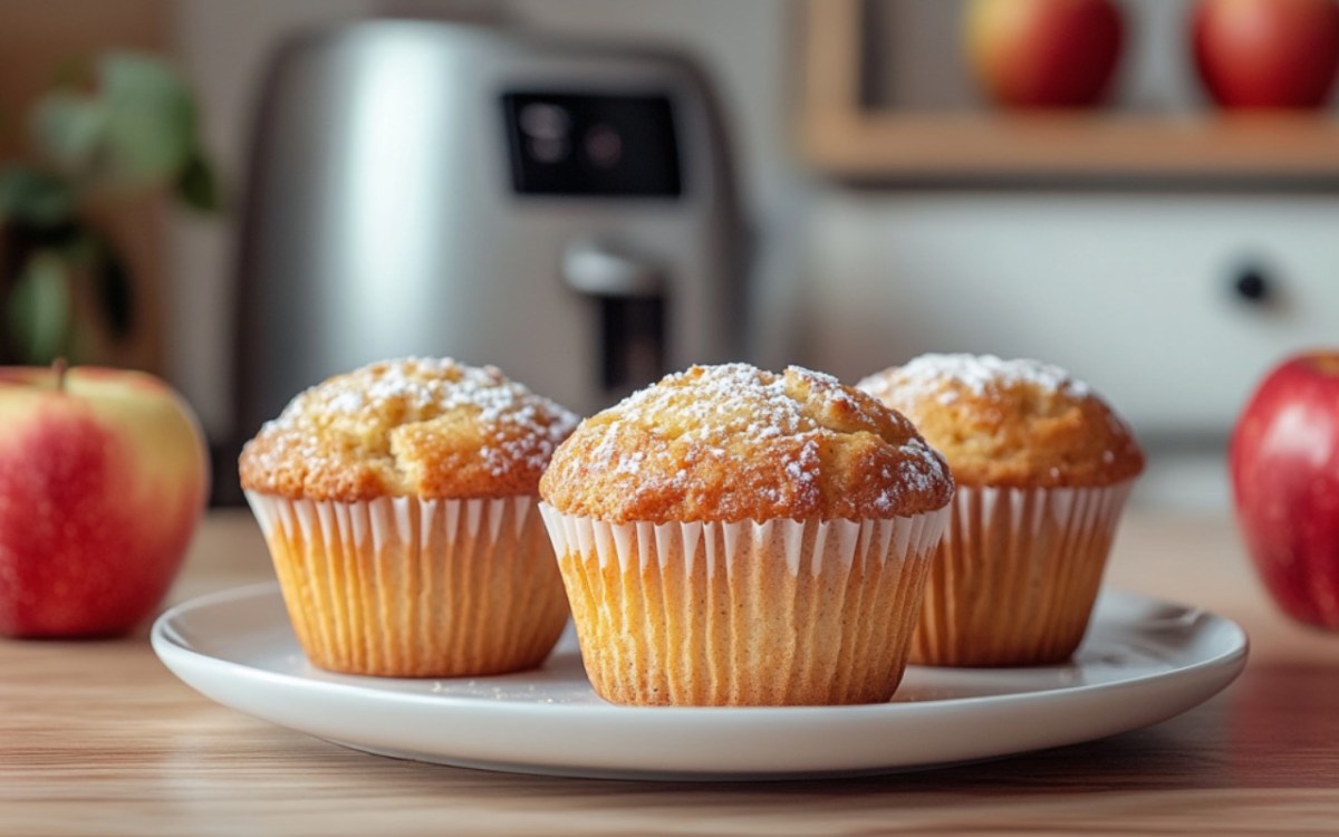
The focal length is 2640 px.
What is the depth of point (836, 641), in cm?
49.2
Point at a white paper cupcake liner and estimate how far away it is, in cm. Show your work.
Position in the image: (744, 608)
Opposite edges: (571, 608), (917, 608)
Size in the image = 917 - 571 = 346 px
Actual size ≈ 6.5 cm
Distance from the camera = focal length × actual size / size in the image = 2640 × 6.5 / 346 = 49.6 cm
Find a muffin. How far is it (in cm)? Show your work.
Position in the image: (744, 541)
Opposite edges: (556, 545), (942, 529)
Size in the image = √((942 - 556)² + (545 - 529)²) = 386 px
Actual size ≈ 7.2 cm
Distance from the camera = focal length × actual size / size in the image = 2640 × 7.2 / 386 = 49.2 cm
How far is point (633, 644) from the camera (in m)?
0.502
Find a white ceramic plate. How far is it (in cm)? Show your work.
Position in the image: (707, 744)
Opposite edges: (161, 656), (1230, 681)
Size in the image = √((1230 - 161)² + (681 - 656)²) = 1069 px
Actual size ≈ 18.3 cm
Distance from the camera = focal length × actual size / size in the image = 2640 × 18.3 / 1069 = 45.2 cm
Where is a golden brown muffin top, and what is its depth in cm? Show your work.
Position in the image: (744, 451)
Opposite edges: (556, 455), (933, 451)
Size in the image = √((933 - 556)² + (455 - 451)²) = 377 px
Actual size ≈ 7.0 cm
Distance from the camera = focal length × actual size / size in the image = 2640 × 7.0 / 377 = 49.0 cm
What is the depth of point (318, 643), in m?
0.557
